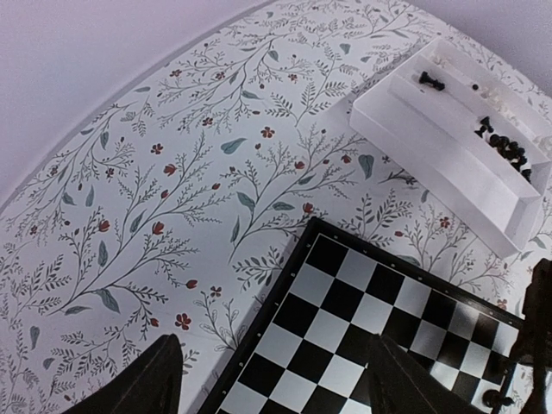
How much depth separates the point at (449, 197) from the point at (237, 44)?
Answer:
14.4 cm.
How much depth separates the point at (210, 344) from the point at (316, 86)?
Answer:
12.8 cm.
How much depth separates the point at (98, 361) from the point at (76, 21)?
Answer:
3.9 cm.
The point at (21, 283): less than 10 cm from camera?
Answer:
no
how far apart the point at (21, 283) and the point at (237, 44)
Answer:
I get 48.1 cm.
